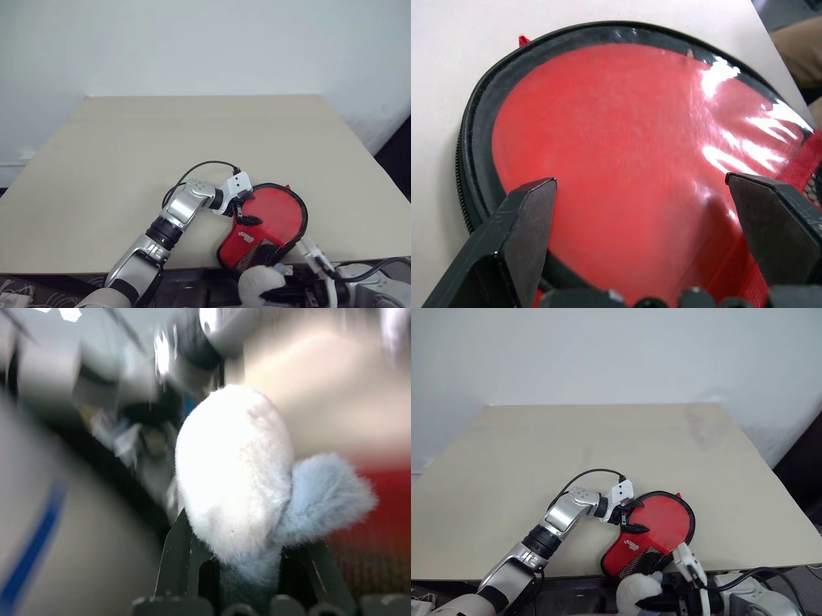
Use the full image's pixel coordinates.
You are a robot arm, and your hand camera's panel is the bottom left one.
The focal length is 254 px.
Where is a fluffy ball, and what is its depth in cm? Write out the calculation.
Pixel: (235, 468)
Endpoints: (183, 423), (299, 543)
Size in pixels = √((299 - 183)² + (543 - 423)²) = 167 px
Actual size ≈ 4.4 cm
Distance = focal length · actual size / size in pixels = 254 · 4.4 / 167 = 6.7 cm
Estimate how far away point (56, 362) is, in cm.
21.9
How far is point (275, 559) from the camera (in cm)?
6.2
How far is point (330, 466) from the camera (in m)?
0.06
